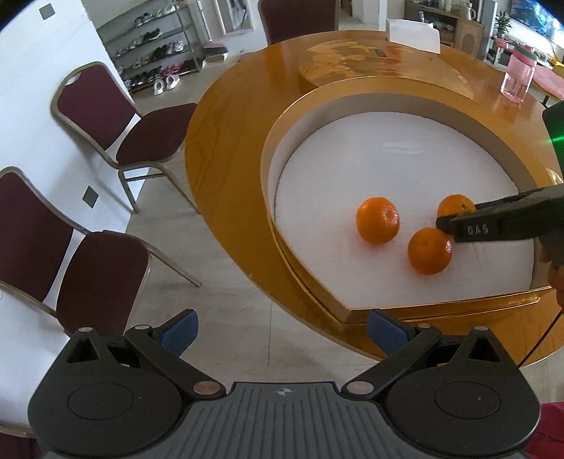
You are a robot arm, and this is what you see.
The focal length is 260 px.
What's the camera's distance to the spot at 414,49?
44 centimetres
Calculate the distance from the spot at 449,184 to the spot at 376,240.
15 centimetres
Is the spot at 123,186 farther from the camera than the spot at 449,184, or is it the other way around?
The spot at 123,186
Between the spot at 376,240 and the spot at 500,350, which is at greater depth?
The spot at 376,240
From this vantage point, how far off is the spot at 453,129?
32 centimetres
